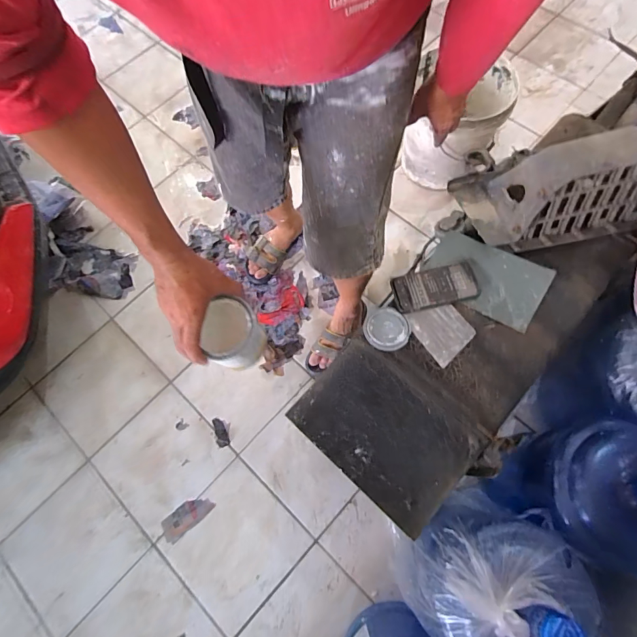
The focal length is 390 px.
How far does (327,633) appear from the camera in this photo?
35.36 inches

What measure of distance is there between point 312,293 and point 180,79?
1154mm

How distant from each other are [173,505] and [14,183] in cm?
94.6

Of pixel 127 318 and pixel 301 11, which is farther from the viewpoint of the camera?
pixel 127 318

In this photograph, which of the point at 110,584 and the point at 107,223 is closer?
the point at 110,584

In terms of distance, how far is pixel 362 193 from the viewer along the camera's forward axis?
598 millimetres

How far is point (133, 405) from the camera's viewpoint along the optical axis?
1127mm

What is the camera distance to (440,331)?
0.77 meters

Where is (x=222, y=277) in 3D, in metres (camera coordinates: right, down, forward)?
(-0.133, -0.057, 0.534)

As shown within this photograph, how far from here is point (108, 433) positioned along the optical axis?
1.09 metres

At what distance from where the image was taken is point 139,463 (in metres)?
1.06

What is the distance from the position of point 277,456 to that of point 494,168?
2.919 feet

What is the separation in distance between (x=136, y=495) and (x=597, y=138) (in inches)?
52.51

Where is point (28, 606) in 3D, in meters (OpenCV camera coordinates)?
(-0.710, 0.705, 0.948)

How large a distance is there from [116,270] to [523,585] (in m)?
1.33

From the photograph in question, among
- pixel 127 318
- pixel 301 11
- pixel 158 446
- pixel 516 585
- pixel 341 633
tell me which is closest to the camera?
pixel 301 11

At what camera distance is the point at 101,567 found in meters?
0.97

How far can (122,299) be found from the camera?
1.25 meters

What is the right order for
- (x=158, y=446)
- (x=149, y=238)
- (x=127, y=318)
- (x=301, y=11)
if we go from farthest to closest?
1. (x=127, y=318)
2. (x=158, y=446)
3. (x=149, y=238)
4. (x=301, y=11)

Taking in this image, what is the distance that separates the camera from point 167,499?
101.9cm

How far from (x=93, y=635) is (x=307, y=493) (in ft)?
1.97

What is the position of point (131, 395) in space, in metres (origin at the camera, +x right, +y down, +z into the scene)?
(-0.550, 0.225, 1.135)

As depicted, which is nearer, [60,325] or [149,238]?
[149,238]
